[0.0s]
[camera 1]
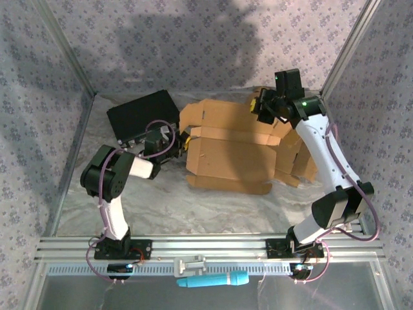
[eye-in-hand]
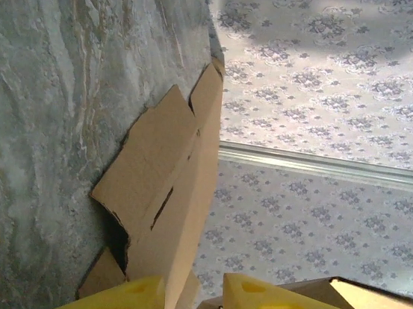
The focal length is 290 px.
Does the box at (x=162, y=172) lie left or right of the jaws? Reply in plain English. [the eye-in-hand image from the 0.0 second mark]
To bring the tool in line with the box at (x=162, y=172), nudge it left.
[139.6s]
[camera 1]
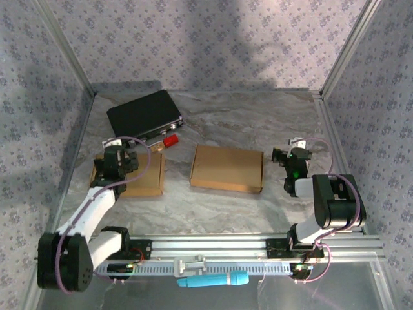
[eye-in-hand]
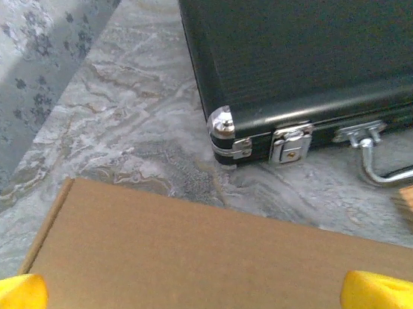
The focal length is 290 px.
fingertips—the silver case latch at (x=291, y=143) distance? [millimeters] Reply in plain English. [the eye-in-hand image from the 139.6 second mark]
The gap between the jaw tips and the silver case latch at (x=291, y=143) is about 136 mm.
